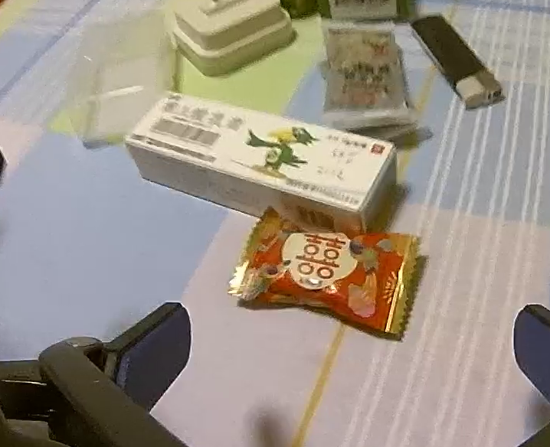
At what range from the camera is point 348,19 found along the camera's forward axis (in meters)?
0.340

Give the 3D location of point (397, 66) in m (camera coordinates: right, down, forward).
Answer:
(0.062, -0.079, 0.279)

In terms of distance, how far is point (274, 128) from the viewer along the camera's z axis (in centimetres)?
25.6

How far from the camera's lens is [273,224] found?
23.5 centimetres

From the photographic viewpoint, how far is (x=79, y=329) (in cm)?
24.2

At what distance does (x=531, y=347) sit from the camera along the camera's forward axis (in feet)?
0.371

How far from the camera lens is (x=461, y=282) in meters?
0.219

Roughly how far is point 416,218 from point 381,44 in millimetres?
103

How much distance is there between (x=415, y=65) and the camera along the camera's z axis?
1.003 ft

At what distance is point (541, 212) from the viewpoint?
0.230 meters

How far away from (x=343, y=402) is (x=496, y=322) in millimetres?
65

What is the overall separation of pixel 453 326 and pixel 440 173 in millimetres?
79

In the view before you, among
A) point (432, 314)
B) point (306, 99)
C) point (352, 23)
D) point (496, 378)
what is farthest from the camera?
point (352, 23)

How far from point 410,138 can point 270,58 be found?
0.359 ft

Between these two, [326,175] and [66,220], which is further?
[66,220]

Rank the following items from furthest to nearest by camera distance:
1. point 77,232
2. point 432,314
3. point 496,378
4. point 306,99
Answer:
point 306,99 > point 77,232 > point 432,314 > point 496,378

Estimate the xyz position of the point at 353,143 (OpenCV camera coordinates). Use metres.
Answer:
(0.033, -0.034, 0.241)

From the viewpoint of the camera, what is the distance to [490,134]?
0.865 ft

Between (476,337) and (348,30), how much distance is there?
0.589 ft

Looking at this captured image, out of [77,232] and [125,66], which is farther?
[125,66]

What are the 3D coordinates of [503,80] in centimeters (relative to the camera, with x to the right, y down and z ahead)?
(12.2, -7.6, 28.5)

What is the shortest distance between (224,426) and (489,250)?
0.126 m

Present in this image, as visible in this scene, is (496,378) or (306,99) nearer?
(496,378)
